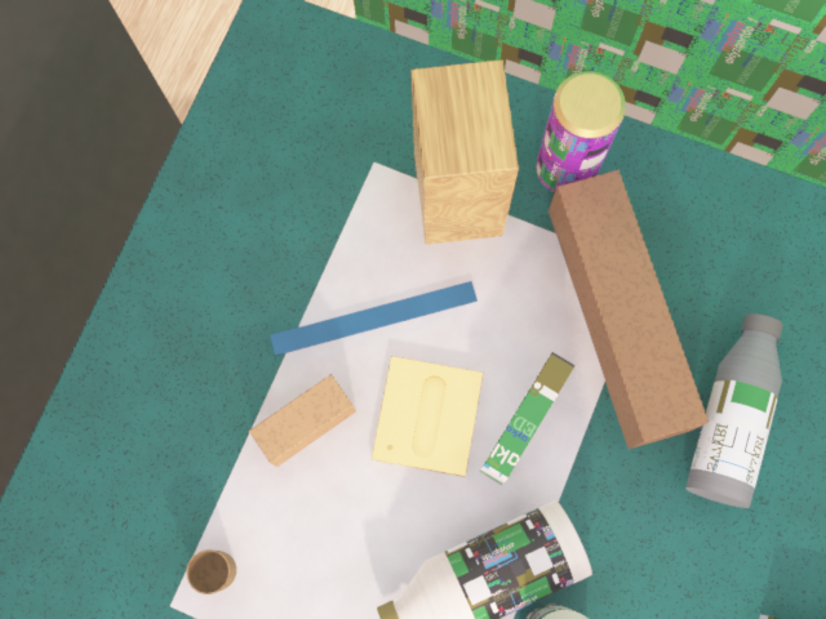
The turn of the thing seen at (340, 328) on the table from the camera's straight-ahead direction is 79 deg.
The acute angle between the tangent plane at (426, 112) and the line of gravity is 90 deg.
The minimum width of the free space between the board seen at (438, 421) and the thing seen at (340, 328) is 2.7cm.
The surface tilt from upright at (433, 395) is 90 deg.
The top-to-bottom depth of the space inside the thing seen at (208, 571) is 3.0cm.
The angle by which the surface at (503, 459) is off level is 0 deg.
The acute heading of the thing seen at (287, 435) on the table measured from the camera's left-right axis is 35 deg.
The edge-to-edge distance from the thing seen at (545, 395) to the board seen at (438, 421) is 1.0cm.
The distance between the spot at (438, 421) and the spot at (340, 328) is 11.3cm.
